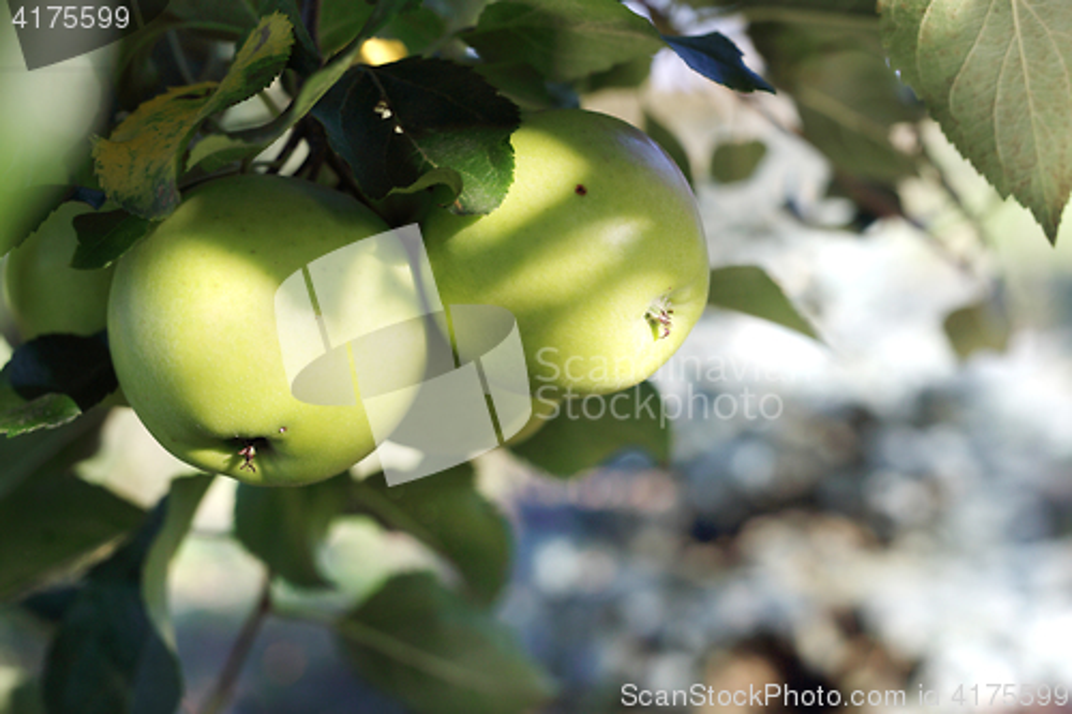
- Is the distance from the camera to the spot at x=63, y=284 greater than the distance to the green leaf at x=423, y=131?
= Yes.
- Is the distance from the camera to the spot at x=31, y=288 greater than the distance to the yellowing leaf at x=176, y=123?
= Yes.
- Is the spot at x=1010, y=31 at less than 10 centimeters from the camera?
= No.
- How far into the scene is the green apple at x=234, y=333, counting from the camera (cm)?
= 22.4
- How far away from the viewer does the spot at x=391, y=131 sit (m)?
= 0.229
